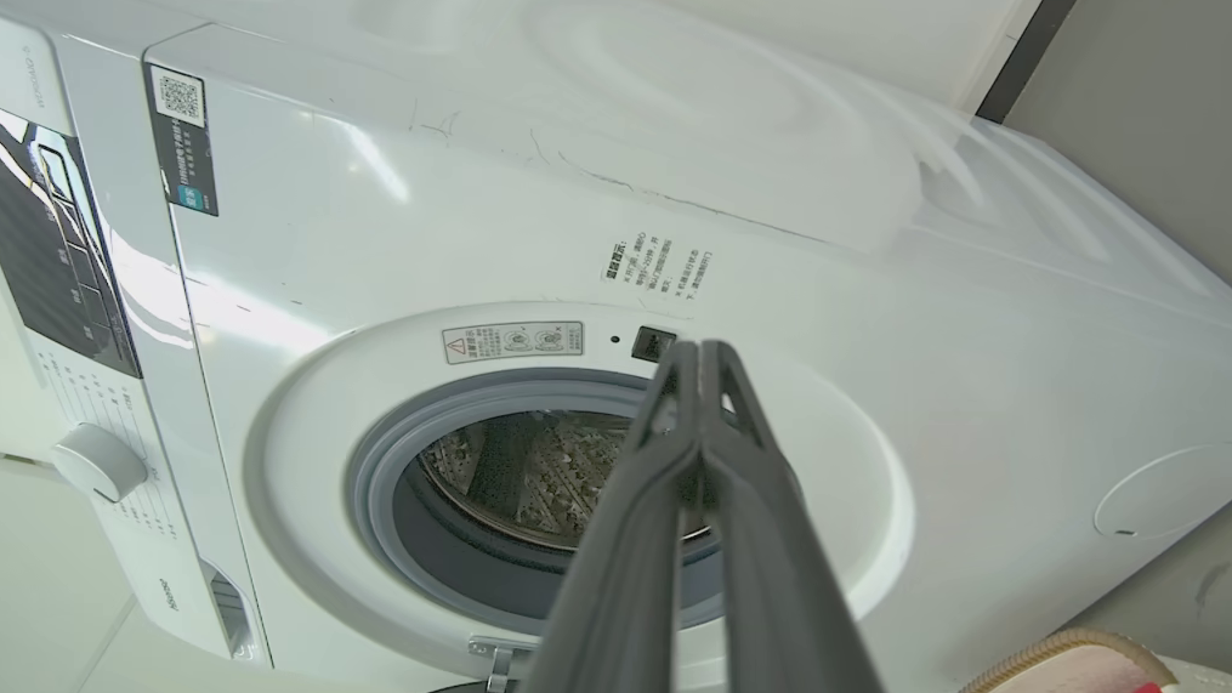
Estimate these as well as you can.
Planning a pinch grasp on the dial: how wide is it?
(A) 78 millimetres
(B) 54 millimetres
(B)
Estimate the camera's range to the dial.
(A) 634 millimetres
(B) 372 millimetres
(B)
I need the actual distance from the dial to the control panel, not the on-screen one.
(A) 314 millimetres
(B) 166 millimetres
(B)
